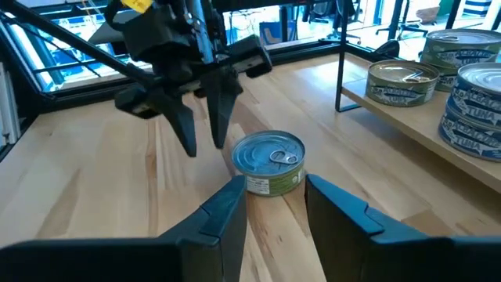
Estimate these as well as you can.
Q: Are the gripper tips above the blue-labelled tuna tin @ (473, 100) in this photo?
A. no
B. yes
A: A.
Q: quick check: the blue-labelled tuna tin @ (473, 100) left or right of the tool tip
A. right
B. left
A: A.
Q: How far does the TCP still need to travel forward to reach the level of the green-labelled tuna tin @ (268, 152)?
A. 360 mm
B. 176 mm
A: B.
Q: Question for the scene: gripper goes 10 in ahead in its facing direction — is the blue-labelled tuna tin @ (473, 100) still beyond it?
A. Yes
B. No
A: B.
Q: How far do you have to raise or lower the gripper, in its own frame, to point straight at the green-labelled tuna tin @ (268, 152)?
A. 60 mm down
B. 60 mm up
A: A.
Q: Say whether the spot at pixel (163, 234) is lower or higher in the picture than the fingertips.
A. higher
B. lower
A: B.
